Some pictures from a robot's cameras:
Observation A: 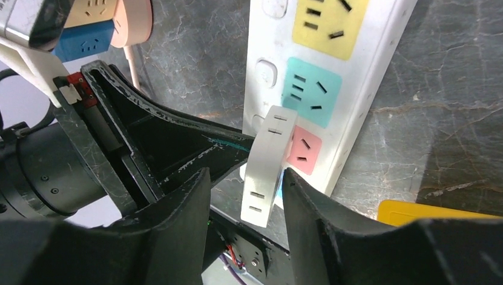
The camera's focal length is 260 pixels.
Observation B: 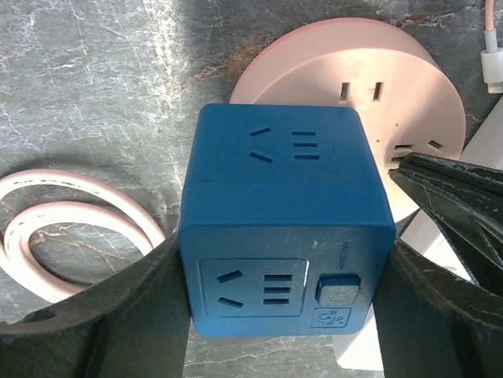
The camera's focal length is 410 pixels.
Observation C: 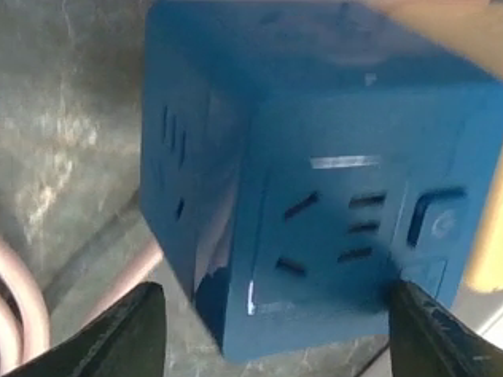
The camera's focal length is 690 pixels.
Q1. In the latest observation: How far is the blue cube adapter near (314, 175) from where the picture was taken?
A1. About 12.2 centimeters

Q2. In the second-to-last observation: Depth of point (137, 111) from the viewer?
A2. About 18.5 centimeters

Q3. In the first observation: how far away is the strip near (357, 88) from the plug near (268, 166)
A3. About 5.9 centimeters

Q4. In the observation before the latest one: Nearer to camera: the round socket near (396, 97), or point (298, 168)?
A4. Point (298, 168)

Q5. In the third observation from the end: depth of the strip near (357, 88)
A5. About 13.0 centimeters

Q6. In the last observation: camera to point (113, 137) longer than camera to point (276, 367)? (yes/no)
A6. No

